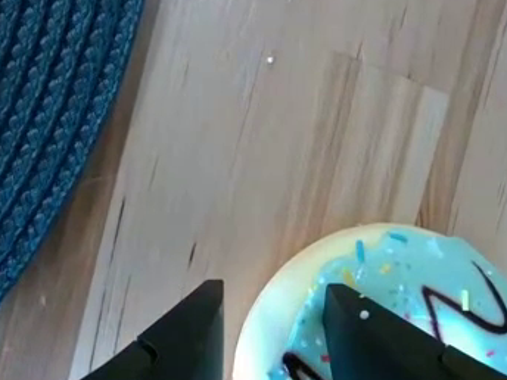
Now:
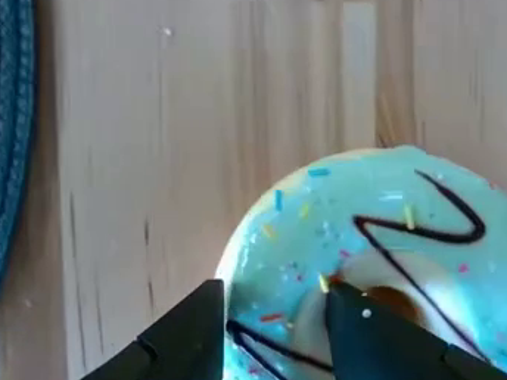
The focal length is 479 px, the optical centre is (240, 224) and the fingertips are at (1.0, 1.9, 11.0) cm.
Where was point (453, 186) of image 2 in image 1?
[495, 282]
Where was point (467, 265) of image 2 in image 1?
[494, 352]
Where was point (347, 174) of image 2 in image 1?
[421, 246]
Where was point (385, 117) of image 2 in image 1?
[430, 198]
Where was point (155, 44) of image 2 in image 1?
[255, 66]
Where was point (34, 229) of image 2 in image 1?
[76, 217]
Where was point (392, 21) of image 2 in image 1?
[458, 117]
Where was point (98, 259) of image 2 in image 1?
[135, 269]
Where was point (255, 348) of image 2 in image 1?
out of view
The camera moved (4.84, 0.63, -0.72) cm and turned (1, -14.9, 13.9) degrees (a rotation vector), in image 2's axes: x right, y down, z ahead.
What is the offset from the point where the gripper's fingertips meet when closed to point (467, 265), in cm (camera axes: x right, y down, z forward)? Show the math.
In image 1: (494, 352)
Lens distortion: small
With the camera's turn undone = (494, 352) rotated by (-1, 14.9, -13.9) degrees = (717, 293)
Disparity in x = 717 - 467 = 250 px
Pixels from centre = 717 - 240 = 477 px
Depth = (focal length * move right - pixels from centre * move ahead) / disparity = (479 * 4.84 - 477 * (-0.72)) / 250 = (2318.36 - (-343.44)) / 250 = 2661.8 / 250 = 10.6 cm
Right of the camera = (x - centre x) * depth / focal length = (467 - 240) * 10.6 / 479 = 5.0 cm
Down from the camera = (y - centre y) * depth / focal length = (265 - 224) * 10.6 / 479 = 0.9 cm
From the fingertips = (right, down, depth) - fingertips = (5.0, 0.9, 10.6) - (1.0, 1.9, 11.0) = (4.0, -1.0, -0.4) cm
Would closing now pinch that exact spot? maybe
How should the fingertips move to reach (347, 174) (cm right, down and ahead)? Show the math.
In image 1: (421, 246)
Lens distortion: small
With the camera's turn undone = (421, 246) rotated by (-1, 14.9, -13.9) degrees = (583, 191)
Disparity in x = 583 - 347 = 236 px
Pixels from centre = 583 - 240 = 343 px
Depth = (focal length * move right - pixels from centre * move ahead) / disparity = (479 * 4.84 - 343 * (-0.72)) / 236 = (2318.36 - (-246.96)) / 236 = 2565.32 / 236 = 10.9 cm
Right of the camera = (x - centre x) * depth / focal length = (347 - 240) * 10.9 / 479 = 2.4 cm
Down from the camera = (y - centre y) * depth / focal length = (174 - 224) * 10.9 / 479 = -1.1 cm
From the fingertips = (right, down, depth) - fingertips = (2.4, -1.1, 10.9) - (1.0, 1.9, 11.0) = (1.4, -3.0, -0.1) cm
Would closing now pinch that exact spot? no
